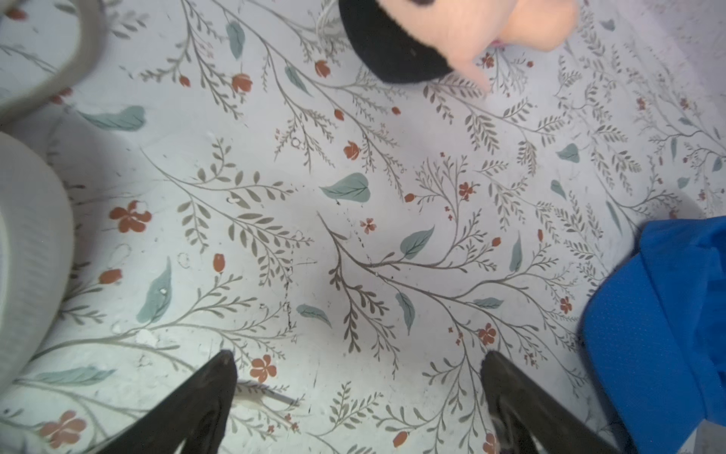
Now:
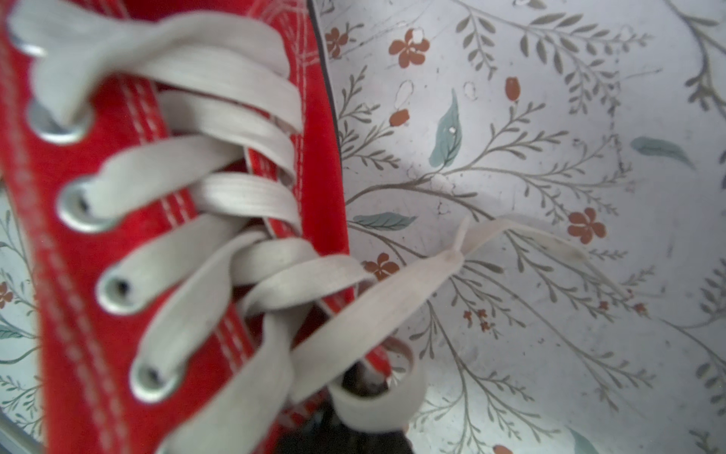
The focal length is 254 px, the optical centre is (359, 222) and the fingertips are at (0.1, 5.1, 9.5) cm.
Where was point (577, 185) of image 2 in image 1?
[260, 338]
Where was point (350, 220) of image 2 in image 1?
[31, 379]
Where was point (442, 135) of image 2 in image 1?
[153, 295]
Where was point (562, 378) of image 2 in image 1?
out of view
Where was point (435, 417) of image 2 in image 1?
out of view
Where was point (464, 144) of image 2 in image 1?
[173, 304]
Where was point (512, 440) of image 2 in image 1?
out of view
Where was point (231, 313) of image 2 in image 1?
out of view
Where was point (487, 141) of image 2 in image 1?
[193, 302]
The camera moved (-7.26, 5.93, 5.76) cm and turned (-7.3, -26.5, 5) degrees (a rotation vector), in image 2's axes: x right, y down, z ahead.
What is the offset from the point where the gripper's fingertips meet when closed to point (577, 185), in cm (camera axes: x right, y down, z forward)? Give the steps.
In image 1: (260, 338)
Lens distortion: small
Corrected for the turn = (260, 338) rotated by (7.3, 26.5, -5) degrees = (392, 298)
Shift in x = 392 - 577 = -185 px
Pixels from centre = 392 - 359 = 33 px
Depth = (focal length * move right - pixels from centre * move ahead) / shift = (254 * (-7.26) - 33 * 5.76) / (-185) = (-1844.04 - 190.08) / (-185) = -2034.12 / (-185) = 11.0 cm
Right of the camera = (x - centre x) * depth / focal length = (577 - 359) * 11.0 / 254 = 9.4 cm
Down from the camera = (y - centre y) * depth / focal length = (185 - 222) * 11.0 / 254 = -1.6 cm
Offset = (right, down, depth) - fingertips = (9.4, -1.6, 11.0) - (0.1, 5.1, 9.5) = (9.3, -6.7, 1.5) cm
Would the fingertips close on that exact spot? no
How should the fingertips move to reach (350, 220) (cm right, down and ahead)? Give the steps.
In image 1: (31, 379)
Lens distortion: small
Corrected for the turn = (31, 379) rotated by (7.3, 26.5, -5) degrees = (252, 312)
Shift in x = 252 - 350 = -98 px
Pixels from centre = 252 - 359 = -107 px
Depth = (focal length * move right - pixels from centre * move ahead) / shift = (254 * (-7.26) - (-107) * 5.76) / (-98) = (-1844.04 - (-616.32)) / (-98) = -1227.72 / (-98) = 12.5 cm
Right of the camera = (x - centre x) * depth / focal length = (350 - 359) * 12.5 / 254 = -0.4 cm
Down from the camera = (y - centre y) * depth / focal length = (220 - 222) * 12.5 / 254 = -0.1 cm
Offset = (right, down, depth) - fingertips = (-0.4, -0.1, 12.5) - (0.1, 5.1, 9.5) = (-0.5, -5.2, 3.0) cm
Would the fingertips close on that exact spot? no
